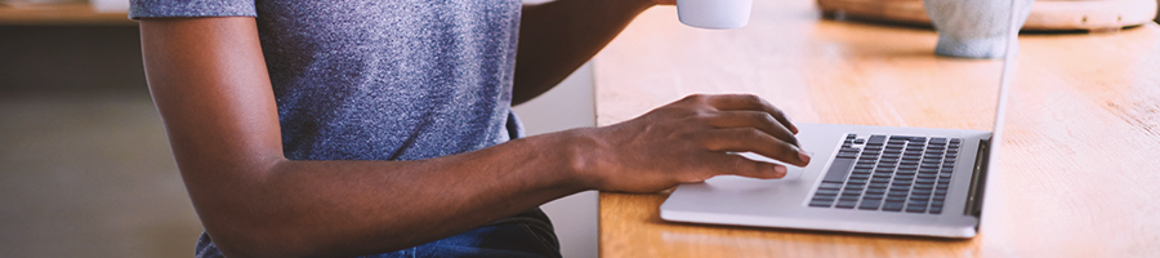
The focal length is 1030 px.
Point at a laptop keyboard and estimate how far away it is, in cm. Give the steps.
Position in the image: (889, 174)
Edge pixels: (817, 187), (954, 165)
Span in pixels = √((954 - 817)² + (187 - 165)²) = 139 px
True span ≈ 10.5 cm
Distance = focal length × true span / span in pixels = 1030 × 10.5 / 139 = 77.8 cm
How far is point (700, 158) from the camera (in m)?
0.773
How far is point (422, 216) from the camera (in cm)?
75.4
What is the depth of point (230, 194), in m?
0.757
